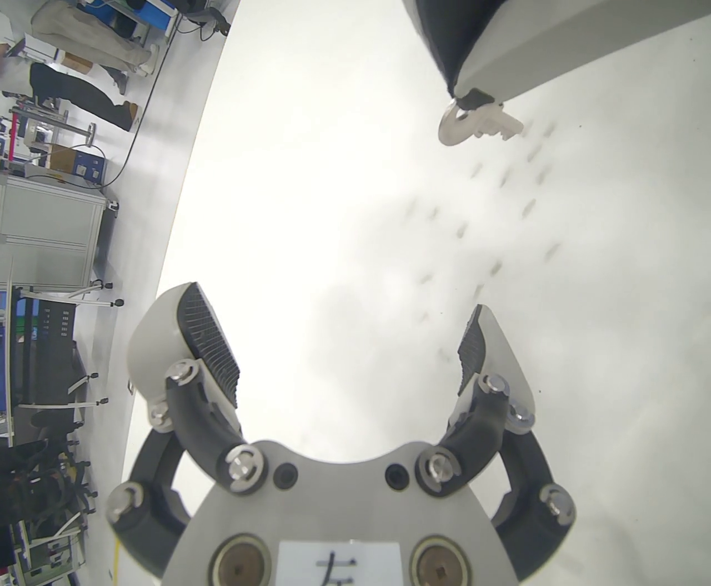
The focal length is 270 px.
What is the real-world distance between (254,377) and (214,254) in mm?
119

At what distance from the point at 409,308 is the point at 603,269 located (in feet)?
0.29

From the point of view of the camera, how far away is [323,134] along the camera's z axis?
0.599ft

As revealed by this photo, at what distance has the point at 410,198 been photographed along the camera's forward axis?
0.490ft

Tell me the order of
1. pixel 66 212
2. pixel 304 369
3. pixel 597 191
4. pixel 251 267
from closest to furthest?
pixel 597 191
pixel 304 369
pixel 251 267
pixel 66 212

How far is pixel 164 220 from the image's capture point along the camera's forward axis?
6.279 feet

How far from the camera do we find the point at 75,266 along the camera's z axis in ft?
7.90

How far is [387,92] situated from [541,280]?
5.47 inches

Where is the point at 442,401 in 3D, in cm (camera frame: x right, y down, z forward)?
(5.2, 5.8, 14.0)

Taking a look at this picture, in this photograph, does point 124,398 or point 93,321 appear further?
point 93,321

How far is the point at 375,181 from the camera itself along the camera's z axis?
0.529ft

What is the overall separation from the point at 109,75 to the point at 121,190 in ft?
4.13

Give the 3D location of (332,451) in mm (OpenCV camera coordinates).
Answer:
(-9, 106, 175)

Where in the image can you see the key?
(479, 123)

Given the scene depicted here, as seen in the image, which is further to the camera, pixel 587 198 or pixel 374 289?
pixel 374 289

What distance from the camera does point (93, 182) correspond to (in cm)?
282.3

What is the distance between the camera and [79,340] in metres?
3.07

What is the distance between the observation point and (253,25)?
22.9cm
